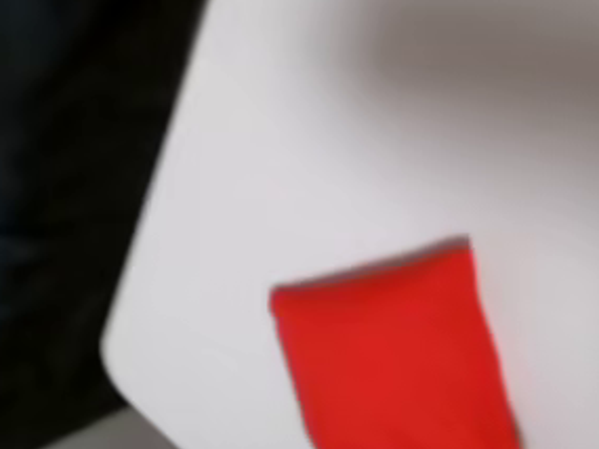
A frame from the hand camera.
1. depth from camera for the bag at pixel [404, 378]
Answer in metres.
Somewhere near 0.307 m.
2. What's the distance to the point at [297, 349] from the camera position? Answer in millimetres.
About 333 mm.
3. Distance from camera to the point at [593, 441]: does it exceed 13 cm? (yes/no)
Yes
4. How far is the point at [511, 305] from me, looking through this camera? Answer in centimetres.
About 27.7 cm.
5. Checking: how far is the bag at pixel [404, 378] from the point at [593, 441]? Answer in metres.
0.072 m or so.
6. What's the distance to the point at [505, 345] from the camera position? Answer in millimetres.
The point at [505, 345] sits about 286 mm away.
